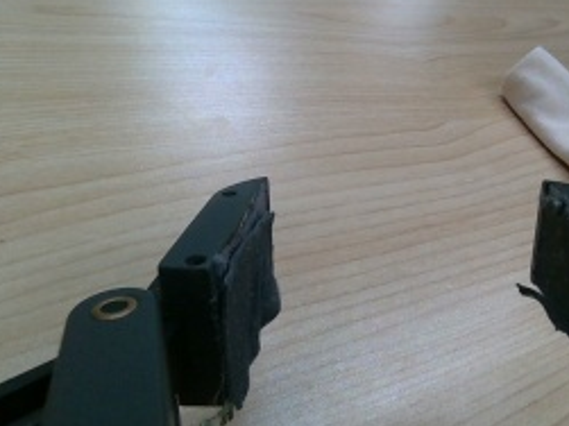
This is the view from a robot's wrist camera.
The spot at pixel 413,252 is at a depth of 15.1 centimetres.
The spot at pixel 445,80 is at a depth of 23.1 centimetres.
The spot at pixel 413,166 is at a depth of 18.1 centimetres.
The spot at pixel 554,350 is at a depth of 13.4 centimetres.
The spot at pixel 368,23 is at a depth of 25.8 centimetres.
